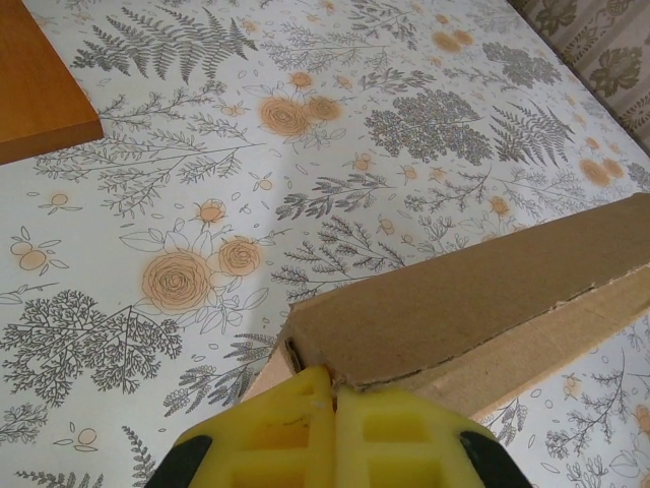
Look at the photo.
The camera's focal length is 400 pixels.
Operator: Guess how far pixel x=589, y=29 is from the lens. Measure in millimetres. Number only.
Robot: 593
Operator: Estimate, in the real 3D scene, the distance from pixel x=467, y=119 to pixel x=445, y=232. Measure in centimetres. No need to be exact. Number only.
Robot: 17
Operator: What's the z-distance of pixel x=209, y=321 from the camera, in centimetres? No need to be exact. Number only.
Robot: 23
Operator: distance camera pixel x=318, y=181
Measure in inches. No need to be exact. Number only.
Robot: 12
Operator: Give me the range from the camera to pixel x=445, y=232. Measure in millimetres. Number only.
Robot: 332
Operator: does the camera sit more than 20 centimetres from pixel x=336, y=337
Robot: nope
